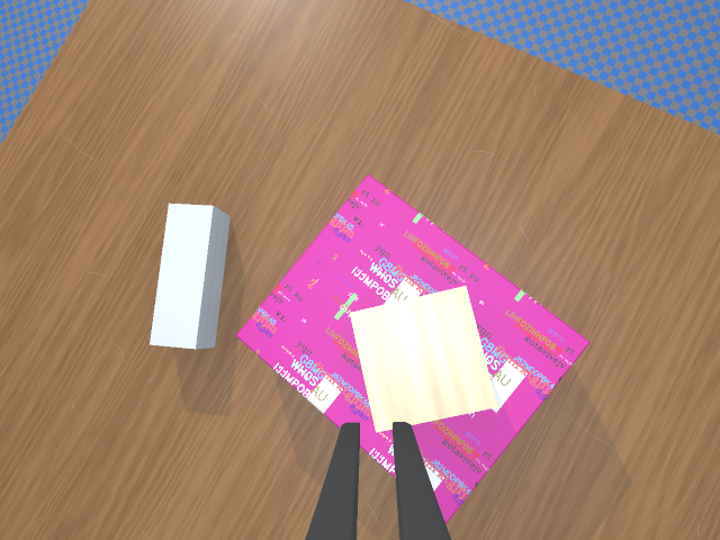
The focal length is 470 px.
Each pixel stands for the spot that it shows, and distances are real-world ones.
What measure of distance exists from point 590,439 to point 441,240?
146 millimetres

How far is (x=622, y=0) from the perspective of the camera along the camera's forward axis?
1.023 metres

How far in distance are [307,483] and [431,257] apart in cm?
15.7

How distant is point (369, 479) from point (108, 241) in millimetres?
232

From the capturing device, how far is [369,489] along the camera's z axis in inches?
10.90

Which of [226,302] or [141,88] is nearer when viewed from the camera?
[226,302]

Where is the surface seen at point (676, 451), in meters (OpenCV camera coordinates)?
(0.177, 0.102, 0.260)

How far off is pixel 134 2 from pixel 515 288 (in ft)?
1.097

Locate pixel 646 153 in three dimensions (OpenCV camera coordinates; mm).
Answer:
(174, -71, 283)

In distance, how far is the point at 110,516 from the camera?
0.293m

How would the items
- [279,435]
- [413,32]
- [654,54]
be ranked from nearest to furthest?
1. [279,435]
2. [413,32]
3. [654,54]

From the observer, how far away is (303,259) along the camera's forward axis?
0.249 m

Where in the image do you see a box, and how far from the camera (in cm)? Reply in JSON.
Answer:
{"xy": [393, 268], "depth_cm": 24.3}

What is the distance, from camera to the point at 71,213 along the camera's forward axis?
324 mm

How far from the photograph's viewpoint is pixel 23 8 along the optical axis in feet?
3.956

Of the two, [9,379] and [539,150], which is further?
[9,379]

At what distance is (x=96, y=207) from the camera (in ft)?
1.056

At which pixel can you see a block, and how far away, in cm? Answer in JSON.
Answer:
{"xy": [422, 359], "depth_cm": 18.7}

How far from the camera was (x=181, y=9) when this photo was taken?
0.334 metres
